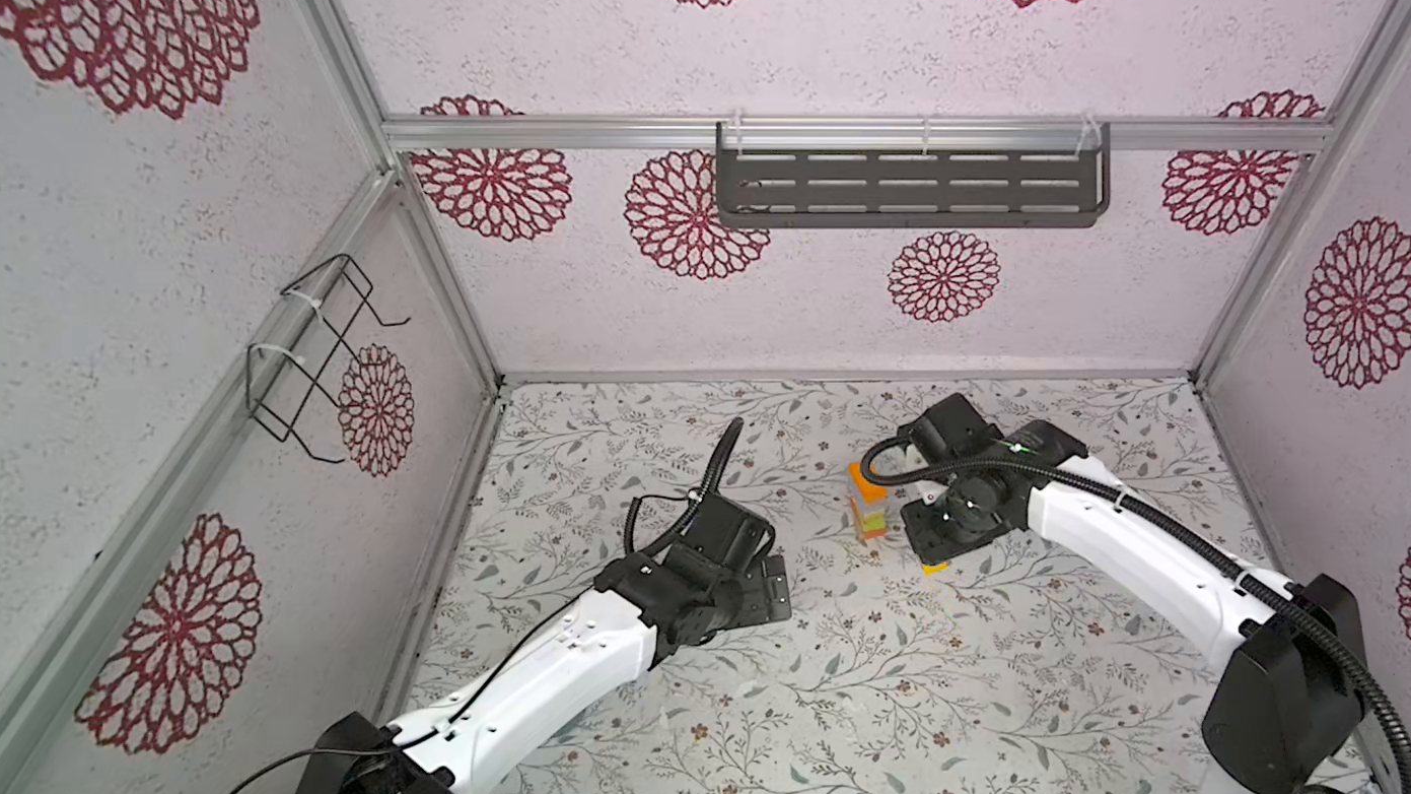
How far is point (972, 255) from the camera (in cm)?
112.0
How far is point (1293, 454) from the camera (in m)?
1.083
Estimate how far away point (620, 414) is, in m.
1.193
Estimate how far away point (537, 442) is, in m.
1.156
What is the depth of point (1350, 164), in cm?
95.7
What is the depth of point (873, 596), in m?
0.989
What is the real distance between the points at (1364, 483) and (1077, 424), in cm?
37.5
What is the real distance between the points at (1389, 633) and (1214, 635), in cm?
59.5
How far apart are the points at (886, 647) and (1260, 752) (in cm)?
50.5
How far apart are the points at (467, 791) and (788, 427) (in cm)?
78.7
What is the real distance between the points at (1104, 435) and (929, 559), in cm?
54.2
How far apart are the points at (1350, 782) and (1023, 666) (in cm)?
36.7
